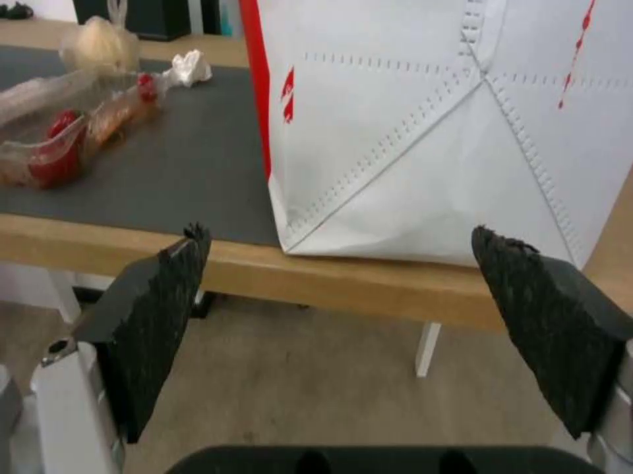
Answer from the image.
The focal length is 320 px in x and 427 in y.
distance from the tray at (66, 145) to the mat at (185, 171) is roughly 3.4 in
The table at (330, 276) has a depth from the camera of 8.1 in.
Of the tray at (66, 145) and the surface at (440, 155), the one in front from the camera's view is the surface at (440, 155).
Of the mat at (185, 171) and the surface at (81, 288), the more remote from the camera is the surface at (81, 288).
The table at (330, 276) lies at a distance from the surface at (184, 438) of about 39.0 in.
